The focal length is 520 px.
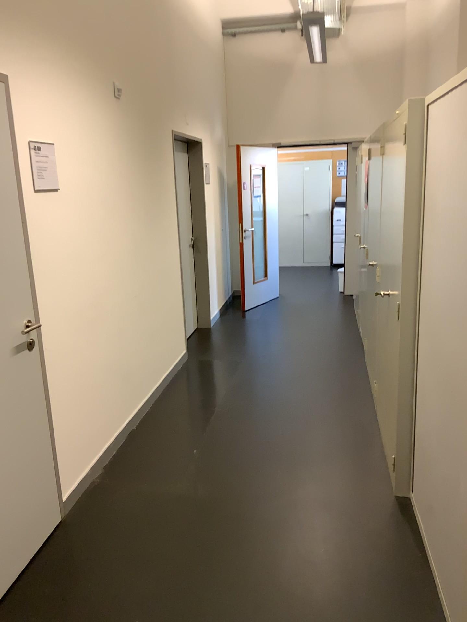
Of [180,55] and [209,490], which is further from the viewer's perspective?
[180,55]

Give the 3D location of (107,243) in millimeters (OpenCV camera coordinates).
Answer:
(-750, -366, 3092)

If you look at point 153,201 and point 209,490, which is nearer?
point 209,490

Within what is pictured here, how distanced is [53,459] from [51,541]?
37 cm

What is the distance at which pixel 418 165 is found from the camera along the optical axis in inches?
83.9

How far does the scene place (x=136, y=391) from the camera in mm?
3652

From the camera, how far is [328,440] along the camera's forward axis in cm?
320

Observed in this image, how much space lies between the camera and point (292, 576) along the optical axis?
2.12 metres

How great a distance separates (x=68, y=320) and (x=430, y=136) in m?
1.84

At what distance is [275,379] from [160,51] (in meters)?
2.78

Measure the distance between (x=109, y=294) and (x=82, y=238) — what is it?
484 mm

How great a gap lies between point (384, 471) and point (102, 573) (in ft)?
5.02

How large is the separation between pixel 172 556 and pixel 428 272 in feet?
5.36

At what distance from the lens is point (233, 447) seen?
3.17 meters

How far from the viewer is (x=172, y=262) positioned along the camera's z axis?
441 centimetres

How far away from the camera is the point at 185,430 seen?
11.2 ft

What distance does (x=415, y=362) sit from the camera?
2.22 meters

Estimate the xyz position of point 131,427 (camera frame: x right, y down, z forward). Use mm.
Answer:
(-678, 829, 3467)

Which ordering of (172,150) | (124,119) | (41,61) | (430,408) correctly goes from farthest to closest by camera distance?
(172,150) > (124,119) > (41,61) > (430,408)

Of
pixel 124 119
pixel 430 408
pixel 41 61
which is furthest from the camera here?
pixel 124 119

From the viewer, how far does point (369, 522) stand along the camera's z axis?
2422 millimetres

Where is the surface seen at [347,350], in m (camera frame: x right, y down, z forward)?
(1.09, 0.43, 4.88)

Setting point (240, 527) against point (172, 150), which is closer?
point (240, 527)
